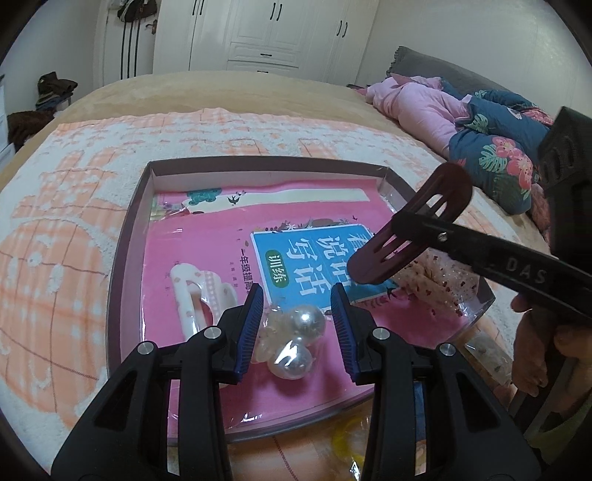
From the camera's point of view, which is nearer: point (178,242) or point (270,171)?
Point (178,242)
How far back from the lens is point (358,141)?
About 0.443 m
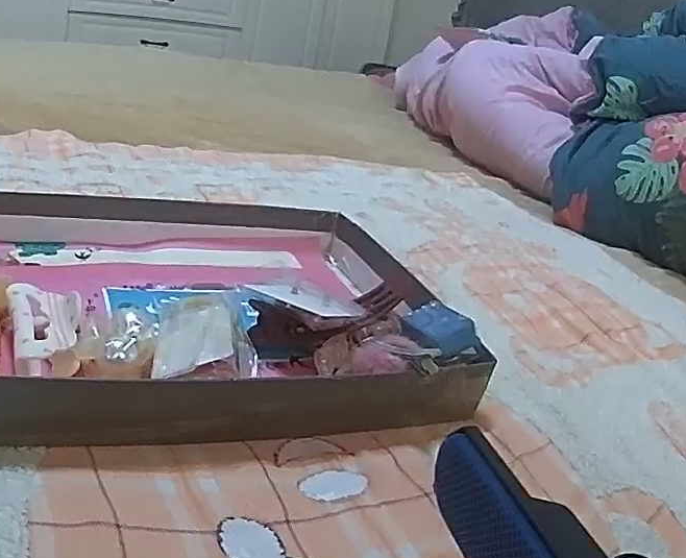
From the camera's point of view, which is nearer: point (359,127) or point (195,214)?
Point (195,214)
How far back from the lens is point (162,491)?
About 0.254 m
